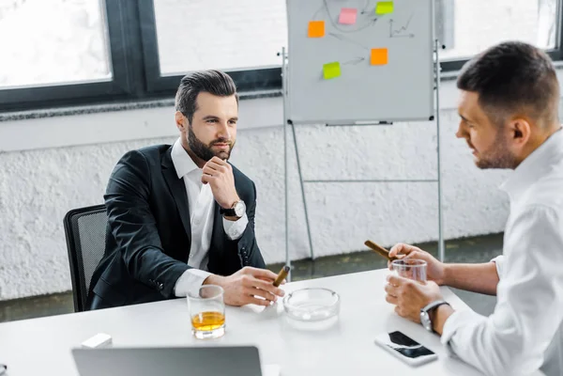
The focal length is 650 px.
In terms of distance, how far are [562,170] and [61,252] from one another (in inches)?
102

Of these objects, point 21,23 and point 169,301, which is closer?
point 169,301

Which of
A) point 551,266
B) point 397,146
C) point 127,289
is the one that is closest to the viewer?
point 551,266

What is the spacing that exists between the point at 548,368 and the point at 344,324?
0.40 m

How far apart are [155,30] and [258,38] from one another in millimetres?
534

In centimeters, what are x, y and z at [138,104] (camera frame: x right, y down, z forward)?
(-69, -40, 314)

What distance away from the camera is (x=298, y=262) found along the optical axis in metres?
3.55

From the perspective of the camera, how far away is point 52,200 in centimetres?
315

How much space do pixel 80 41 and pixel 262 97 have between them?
0.92 metres

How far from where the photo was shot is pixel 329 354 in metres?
1.22

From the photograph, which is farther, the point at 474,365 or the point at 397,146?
the point at 397,146

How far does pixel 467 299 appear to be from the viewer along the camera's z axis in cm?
297

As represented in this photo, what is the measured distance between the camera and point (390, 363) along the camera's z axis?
3.86ft

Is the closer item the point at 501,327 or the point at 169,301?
the point at 501,327

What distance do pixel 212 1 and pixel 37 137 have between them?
108 cm

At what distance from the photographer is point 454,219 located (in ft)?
12.4

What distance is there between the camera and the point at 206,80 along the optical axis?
1960 mm

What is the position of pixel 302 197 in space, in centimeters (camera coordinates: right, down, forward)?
(11, 5, 345)

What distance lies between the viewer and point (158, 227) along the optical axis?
1850 millimetres

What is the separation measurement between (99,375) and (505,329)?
0.67 metres

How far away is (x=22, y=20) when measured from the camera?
3.07 metres

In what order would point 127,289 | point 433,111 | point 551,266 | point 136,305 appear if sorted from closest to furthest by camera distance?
point 551,266
point 136,305
point 127,289
point 433,111

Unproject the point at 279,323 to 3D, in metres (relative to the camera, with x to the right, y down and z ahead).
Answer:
(0.00, 0.28, 1.36)
